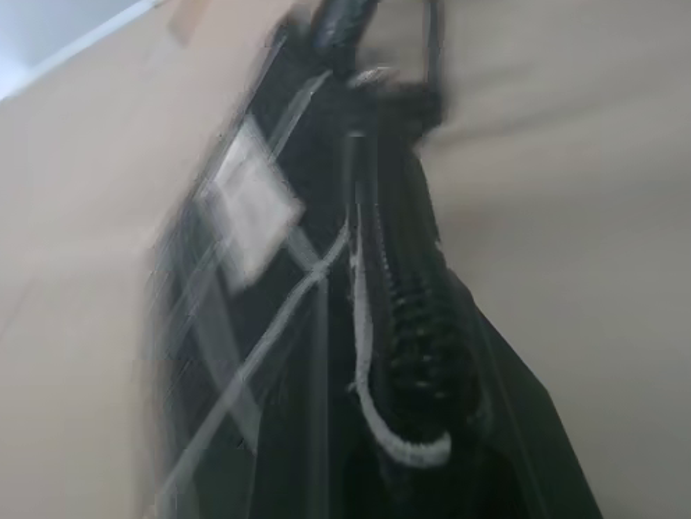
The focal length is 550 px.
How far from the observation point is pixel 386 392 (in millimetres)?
63

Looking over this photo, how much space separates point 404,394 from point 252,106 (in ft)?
0.436

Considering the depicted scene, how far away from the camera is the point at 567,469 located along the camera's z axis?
62 millimetres

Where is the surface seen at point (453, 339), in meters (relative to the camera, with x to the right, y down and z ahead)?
(0.012, 0.009, 0.063)

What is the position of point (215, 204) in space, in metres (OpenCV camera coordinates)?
(-0.041, -0.018, 0.173)

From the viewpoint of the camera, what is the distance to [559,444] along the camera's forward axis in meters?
0.064

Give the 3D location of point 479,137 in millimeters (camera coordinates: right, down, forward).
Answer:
(47, -44, 196)

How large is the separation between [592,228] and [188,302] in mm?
117

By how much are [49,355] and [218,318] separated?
0.142 metres

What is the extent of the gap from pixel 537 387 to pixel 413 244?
0.023 metres

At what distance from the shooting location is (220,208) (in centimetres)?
16.9

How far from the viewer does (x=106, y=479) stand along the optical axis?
178 mm

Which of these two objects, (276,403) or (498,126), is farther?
(498,126)

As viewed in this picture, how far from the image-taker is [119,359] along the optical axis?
216 mm

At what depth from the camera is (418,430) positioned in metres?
0.061

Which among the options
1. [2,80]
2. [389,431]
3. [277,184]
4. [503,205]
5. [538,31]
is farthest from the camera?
[2,80]

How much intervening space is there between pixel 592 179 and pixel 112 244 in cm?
23.0

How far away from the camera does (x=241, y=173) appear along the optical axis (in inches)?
6.39

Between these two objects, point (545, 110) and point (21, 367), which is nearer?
point (545, 110)

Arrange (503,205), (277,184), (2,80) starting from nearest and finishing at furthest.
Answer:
(277,184) → (503,205) → (2,80)

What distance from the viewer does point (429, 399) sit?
0.200 ft

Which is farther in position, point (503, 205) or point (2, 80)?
point (2, 80)

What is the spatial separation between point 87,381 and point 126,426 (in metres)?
0.040
